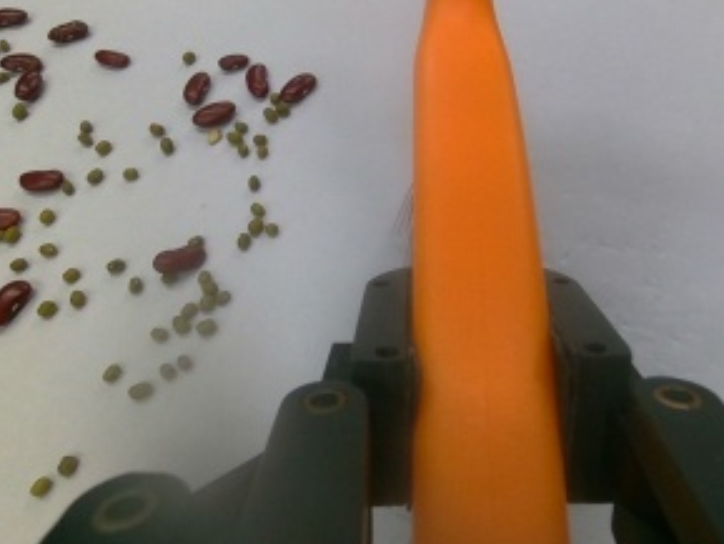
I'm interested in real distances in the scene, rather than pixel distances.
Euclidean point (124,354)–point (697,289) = 17 cm
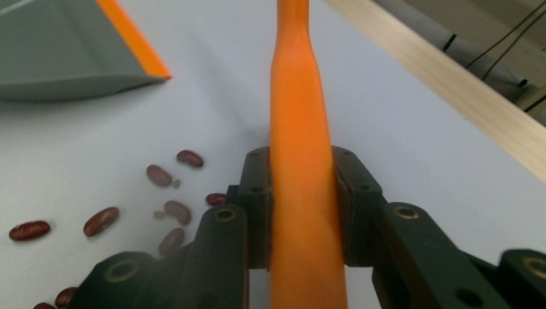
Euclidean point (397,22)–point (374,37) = 6 cm
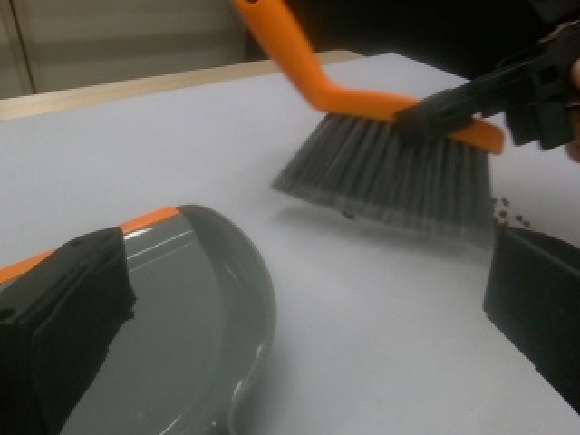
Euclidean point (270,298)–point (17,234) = 16 cm
